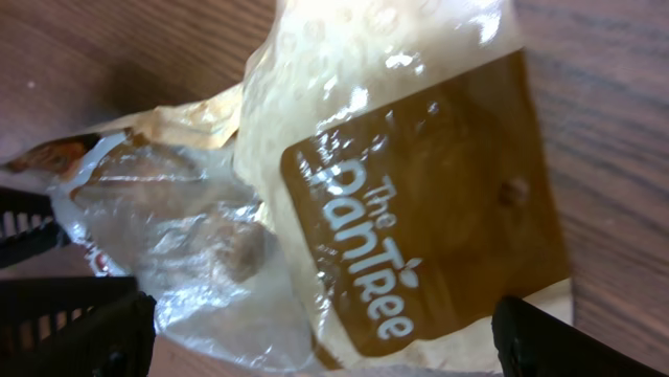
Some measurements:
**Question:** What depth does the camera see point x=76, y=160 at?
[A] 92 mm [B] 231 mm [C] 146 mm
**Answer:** C

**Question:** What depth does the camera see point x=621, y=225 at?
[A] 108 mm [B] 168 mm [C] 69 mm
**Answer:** A

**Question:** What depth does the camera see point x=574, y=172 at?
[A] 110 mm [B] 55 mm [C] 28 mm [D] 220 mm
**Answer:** A

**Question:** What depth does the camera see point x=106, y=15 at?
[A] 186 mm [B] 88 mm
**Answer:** A

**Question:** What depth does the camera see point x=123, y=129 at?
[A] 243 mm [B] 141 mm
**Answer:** B

